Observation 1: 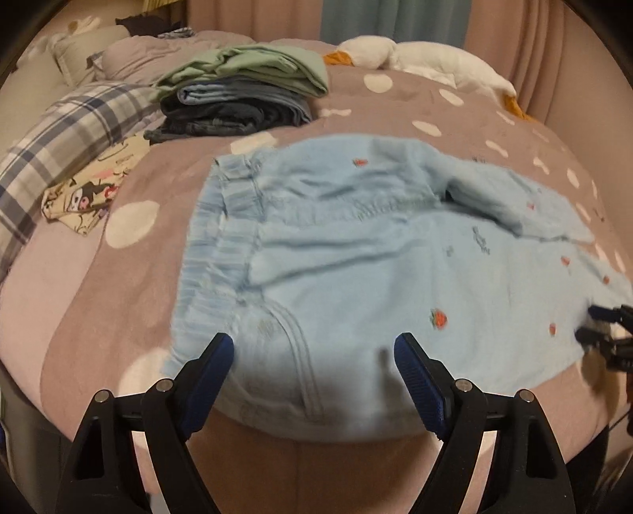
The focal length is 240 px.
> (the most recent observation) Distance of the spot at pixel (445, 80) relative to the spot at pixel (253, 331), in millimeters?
879 mm
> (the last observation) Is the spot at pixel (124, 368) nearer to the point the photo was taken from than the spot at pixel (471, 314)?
Yes
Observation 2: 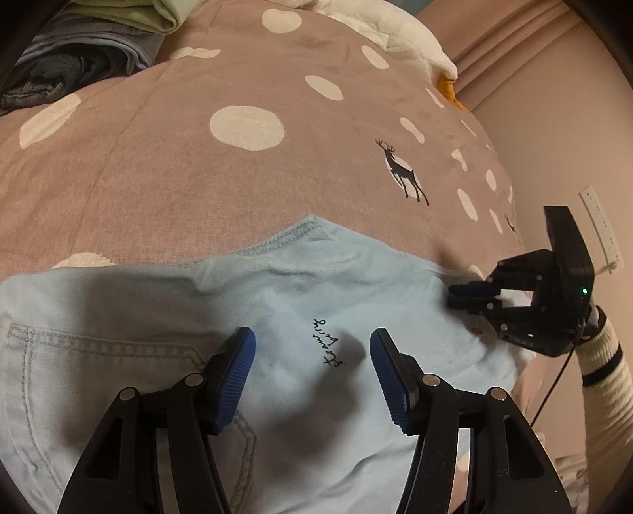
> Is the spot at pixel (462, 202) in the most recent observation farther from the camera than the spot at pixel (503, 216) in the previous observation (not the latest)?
Yes
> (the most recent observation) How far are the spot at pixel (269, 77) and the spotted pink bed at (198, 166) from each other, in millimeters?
190 mm
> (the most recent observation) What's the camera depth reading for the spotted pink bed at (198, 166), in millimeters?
141 mm
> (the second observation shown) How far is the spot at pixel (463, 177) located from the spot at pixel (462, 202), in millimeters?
125 mm
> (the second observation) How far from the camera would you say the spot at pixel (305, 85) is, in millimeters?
261 mm
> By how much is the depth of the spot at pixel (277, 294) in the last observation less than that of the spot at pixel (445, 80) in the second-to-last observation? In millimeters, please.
406 mm
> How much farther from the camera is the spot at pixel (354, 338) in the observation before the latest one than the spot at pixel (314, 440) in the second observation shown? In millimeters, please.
28 mm
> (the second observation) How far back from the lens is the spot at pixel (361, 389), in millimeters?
133 mm
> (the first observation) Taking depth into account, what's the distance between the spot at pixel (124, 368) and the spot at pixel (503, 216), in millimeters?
376 mm
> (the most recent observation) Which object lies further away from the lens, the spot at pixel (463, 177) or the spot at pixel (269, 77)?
The spot at pixel (463, 177)
